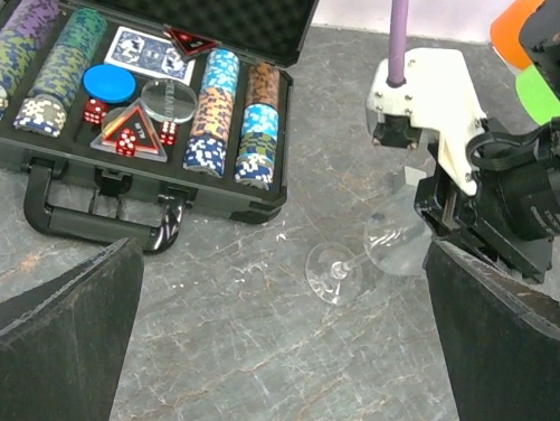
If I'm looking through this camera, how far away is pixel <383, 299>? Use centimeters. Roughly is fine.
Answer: 53 centimeters
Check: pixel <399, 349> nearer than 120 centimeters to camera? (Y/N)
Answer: Y
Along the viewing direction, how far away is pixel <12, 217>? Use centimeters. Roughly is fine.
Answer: 45 centimeters
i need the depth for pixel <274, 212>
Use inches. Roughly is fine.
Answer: 20 inches
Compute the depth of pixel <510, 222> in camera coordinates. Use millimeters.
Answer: 268 millimeters
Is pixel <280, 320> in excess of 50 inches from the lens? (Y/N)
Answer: N
